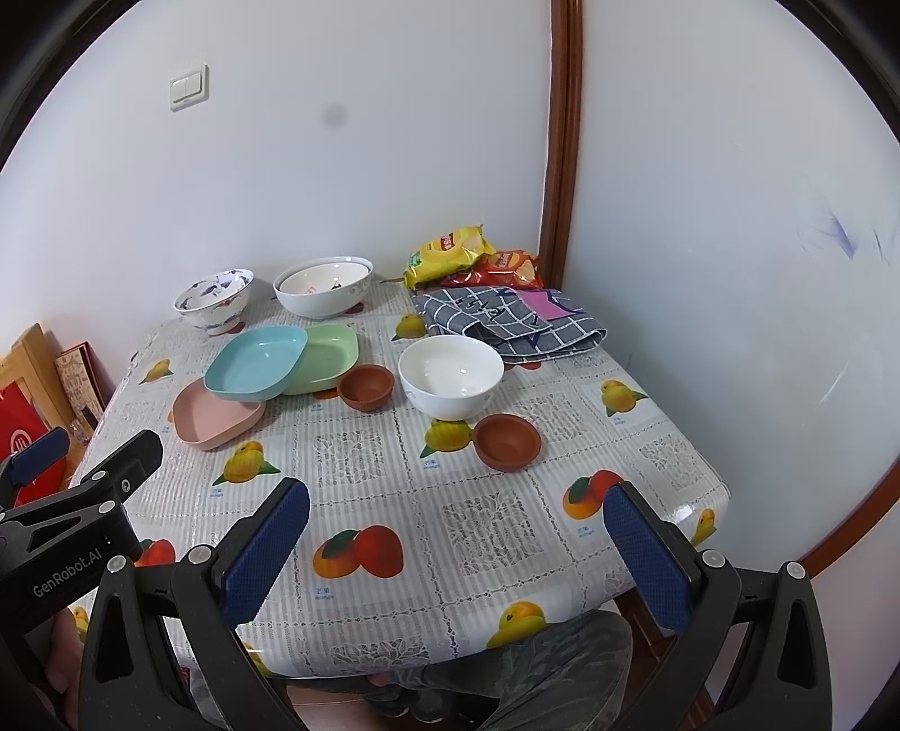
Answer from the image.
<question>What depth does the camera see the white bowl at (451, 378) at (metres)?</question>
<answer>0.442 metres</answer>
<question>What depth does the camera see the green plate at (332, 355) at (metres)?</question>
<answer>0.503 metres</answer>
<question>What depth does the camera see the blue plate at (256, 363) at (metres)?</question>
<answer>0.427 metres</answer>
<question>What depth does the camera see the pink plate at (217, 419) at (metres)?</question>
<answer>0.386 metres</answer>
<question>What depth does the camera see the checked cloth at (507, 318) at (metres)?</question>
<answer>0.549 metres</answer>
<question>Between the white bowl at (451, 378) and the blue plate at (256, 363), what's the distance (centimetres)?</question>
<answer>27.4 centimetres</answer>
